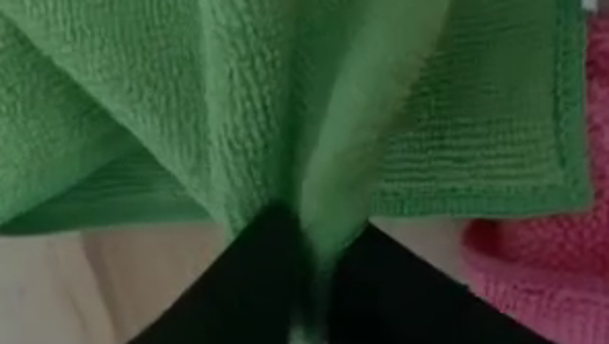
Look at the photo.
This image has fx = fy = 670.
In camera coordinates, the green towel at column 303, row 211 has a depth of 10.1 cm.
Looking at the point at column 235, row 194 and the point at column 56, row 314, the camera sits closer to the point at column 235, row 194.
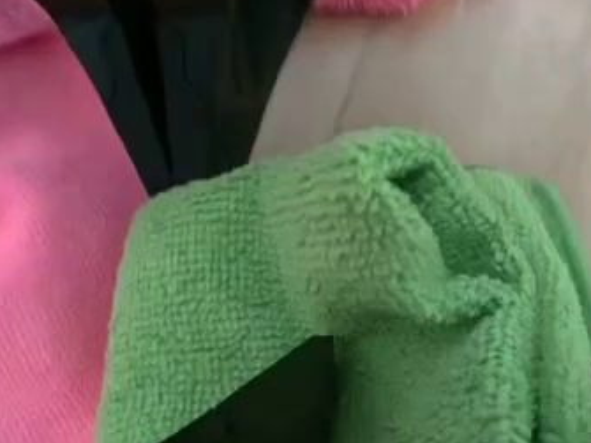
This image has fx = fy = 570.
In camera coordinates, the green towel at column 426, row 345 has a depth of 8.6 cm.
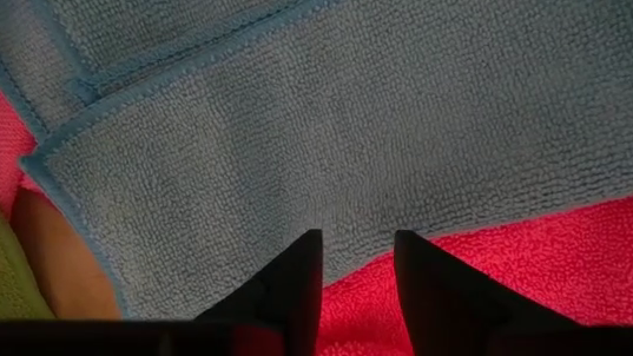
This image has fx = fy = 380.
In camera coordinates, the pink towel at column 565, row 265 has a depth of 13.2 cm.
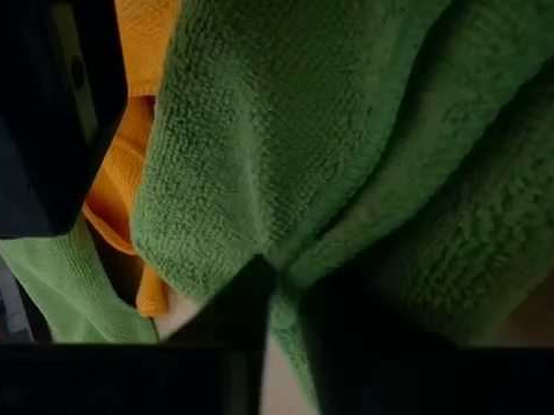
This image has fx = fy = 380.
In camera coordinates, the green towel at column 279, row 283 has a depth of 9.8 cm.
